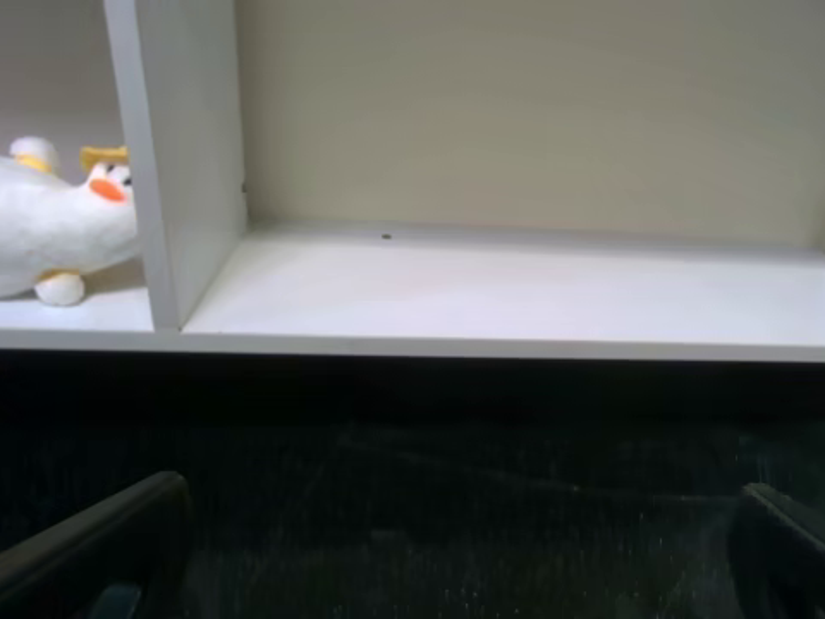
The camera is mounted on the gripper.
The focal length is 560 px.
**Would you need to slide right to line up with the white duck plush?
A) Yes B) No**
B

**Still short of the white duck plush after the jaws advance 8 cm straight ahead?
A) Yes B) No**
A

